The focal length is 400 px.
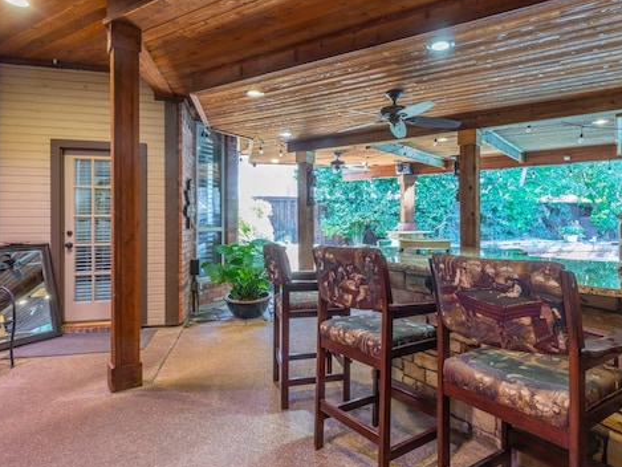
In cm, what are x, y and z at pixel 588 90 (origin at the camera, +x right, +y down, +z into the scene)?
(280, -144, 374)

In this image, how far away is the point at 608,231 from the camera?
11.2 m

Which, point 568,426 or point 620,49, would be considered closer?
point 568,426

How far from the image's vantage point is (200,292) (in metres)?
5.72

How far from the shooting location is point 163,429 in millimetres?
2400

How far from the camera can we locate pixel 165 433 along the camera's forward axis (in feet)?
7.72

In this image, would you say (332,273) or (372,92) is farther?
(372,92)

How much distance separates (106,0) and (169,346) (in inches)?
114

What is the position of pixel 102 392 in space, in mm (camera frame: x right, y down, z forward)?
(-1430, 1100, 2945)

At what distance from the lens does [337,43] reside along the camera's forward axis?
3.05 meters

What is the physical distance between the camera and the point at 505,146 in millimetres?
6097

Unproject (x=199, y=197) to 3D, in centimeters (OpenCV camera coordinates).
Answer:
(-151, -51, 567)

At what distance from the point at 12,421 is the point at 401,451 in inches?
90.8

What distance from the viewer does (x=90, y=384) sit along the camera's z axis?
309cm

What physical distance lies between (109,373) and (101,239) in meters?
2.08

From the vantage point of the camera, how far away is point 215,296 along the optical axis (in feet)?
20.1

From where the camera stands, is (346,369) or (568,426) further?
(346,369)

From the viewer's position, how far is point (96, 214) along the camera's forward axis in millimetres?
4598

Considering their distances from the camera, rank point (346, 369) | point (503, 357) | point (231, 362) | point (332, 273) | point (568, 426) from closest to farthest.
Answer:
point (568, 426)
point (503, 357)
point (332, 273)
point (346, 369)
point (231, 362)

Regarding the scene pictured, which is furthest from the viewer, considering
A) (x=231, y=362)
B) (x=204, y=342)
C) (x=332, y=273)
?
(x=204, y=342)

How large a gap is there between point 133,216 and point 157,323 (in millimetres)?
2064

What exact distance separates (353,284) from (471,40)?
207 centimetres

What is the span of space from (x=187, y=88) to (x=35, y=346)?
289cm
